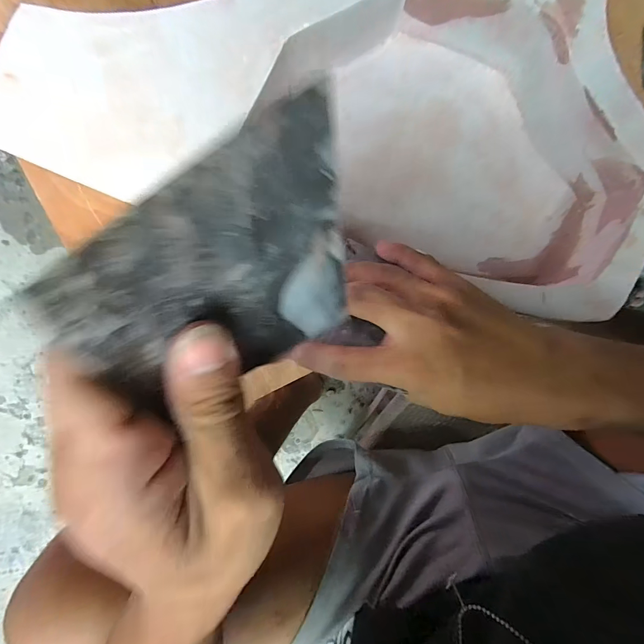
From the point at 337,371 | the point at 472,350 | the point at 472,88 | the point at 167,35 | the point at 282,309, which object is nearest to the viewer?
the point at 282,309

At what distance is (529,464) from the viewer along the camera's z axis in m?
0.405

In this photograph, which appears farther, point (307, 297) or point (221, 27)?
point (221, 27)

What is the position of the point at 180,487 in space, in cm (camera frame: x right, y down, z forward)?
(-4.5, 5.3, 11.5)

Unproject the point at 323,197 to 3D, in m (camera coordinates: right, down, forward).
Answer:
(0.000, -0.045, 0.130)

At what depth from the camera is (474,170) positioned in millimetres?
367

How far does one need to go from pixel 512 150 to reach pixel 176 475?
0.414 metres

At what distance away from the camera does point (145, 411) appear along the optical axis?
0.385 feet

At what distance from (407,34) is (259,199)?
368 millimetres

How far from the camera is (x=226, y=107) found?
0.289 meters

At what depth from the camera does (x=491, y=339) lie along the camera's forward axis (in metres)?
0.202

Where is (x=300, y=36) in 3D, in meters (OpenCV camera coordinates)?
(-0.018, -0.232, 0.295)

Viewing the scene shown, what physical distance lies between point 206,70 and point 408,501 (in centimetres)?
46.2

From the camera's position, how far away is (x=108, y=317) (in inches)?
3.78

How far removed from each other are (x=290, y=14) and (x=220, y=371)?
30.8 cm

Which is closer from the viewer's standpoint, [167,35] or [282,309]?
[282,309]

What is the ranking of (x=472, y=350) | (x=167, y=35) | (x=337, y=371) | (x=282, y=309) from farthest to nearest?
(x=167, y=35)
(x=337, y=371)
(x=472, y=350)
(x=282, y=309)

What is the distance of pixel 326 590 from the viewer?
0.353 metres

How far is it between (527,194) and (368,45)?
8.71 inches

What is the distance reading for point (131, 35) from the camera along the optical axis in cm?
28.4

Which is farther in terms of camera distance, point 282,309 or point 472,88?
point 472,88

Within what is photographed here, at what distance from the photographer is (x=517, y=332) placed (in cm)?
20.7

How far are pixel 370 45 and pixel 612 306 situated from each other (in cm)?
33.2
